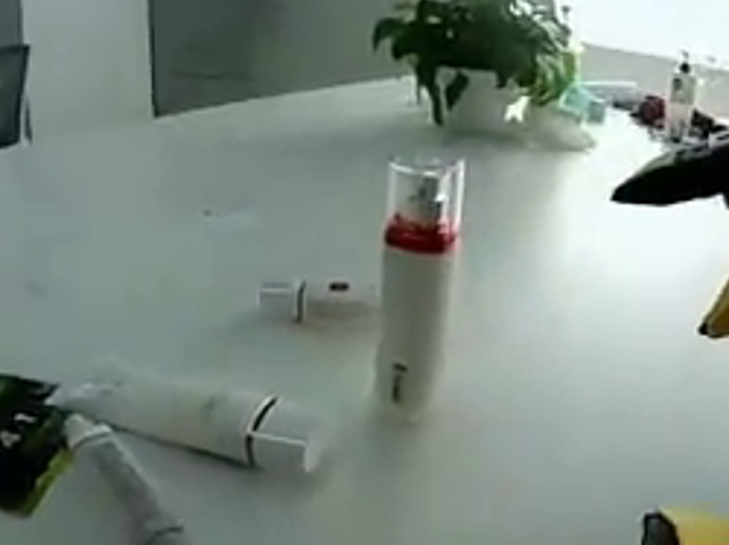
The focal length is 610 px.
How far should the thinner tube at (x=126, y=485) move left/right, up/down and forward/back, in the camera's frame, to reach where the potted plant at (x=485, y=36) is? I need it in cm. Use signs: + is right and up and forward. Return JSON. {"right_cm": 45.1, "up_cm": 49.4, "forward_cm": 72.9}
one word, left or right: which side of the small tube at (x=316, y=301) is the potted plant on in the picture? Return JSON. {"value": "right"}
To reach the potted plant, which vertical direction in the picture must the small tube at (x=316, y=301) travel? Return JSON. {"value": "up"}
